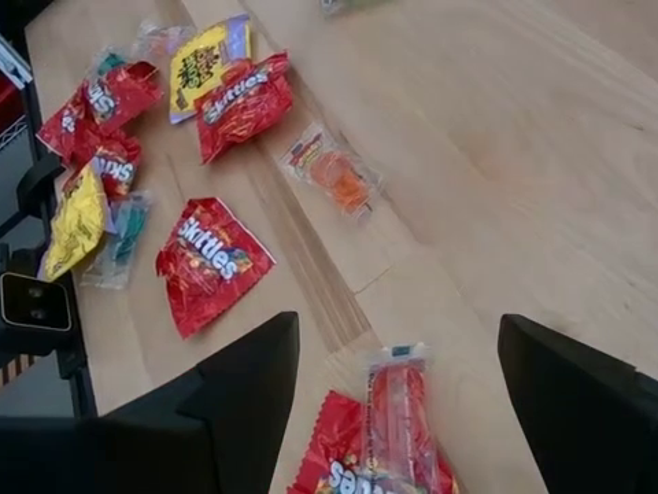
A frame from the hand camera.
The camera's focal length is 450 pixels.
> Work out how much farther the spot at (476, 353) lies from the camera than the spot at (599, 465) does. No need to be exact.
I'd say 5 inches.
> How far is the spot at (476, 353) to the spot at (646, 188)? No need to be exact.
Approximately 4 inches.
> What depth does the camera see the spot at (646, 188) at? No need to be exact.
It's 8 inches away.
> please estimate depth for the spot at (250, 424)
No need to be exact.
Looks like 3 inches.
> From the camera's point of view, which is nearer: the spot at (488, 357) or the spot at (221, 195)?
The spot at (488, 357) is nearer.
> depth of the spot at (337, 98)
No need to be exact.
Roughly 12 inches.
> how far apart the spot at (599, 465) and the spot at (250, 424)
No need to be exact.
That's roughly 2 inches.
